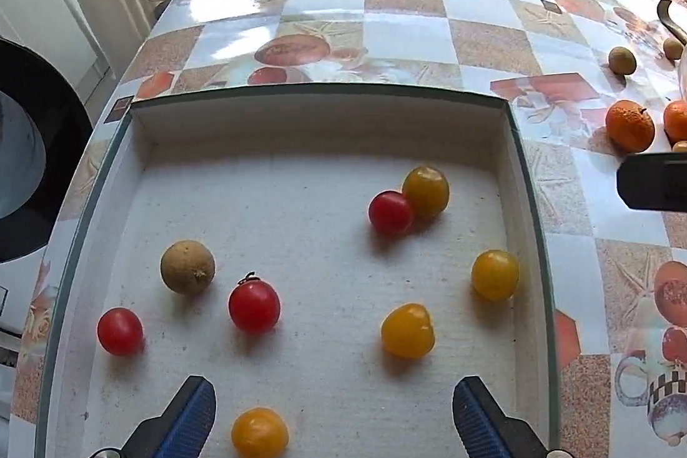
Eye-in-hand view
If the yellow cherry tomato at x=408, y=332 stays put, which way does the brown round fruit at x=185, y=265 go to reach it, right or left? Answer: Right.
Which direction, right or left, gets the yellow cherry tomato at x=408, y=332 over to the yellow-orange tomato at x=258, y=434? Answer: Left.
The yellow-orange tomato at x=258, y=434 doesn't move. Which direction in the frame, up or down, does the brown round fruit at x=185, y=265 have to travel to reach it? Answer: Down.
